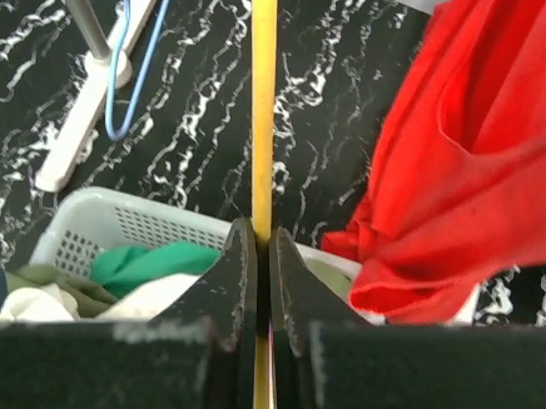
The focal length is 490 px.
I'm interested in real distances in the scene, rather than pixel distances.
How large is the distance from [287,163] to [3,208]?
36.2 cm

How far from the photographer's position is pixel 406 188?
0.491 metres

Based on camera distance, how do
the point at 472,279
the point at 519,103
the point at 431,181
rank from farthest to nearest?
1. the point at 431,181
2. the point at 519,103
3. the point at 472,279

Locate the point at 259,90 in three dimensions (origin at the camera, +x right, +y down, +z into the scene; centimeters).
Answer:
(-0.3, -2.7, 11.4)

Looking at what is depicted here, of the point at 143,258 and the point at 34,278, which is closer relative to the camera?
the point at 34,278

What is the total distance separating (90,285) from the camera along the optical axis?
473 millimetres

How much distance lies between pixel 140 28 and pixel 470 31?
459 millimetres

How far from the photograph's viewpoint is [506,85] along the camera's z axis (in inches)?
14.77

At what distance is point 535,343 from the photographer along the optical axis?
0.033 meters

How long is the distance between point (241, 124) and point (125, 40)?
19.9 centimetres

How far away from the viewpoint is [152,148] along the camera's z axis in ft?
2.091

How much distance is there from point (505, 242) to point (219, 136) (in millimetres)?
443

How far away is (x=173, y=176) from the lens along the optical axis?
0.628 metres

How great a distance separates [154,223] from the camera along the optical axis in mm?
531

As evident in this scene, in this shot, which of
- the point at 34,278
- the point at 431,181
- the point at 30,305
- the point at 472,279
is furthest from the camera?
the point at 34,278

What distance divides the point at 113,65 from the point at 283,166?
0.259 metres

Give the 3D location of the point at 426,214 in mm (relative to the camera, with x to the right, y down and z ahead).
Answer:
(131, 8, 420)

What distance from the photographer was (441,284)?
1.098 ft

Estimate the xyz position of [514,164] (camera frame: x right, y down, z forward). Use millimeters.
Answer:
(132, -22, 267)

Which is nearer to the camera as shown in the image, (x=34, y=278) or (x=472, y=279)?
(x=472, y=279)

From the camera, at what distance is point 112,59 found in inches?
24.77

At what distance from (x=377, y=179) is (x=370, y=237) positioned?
6.6 centimetres

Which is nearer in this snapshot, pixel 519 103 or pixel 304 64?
pixel 519 103
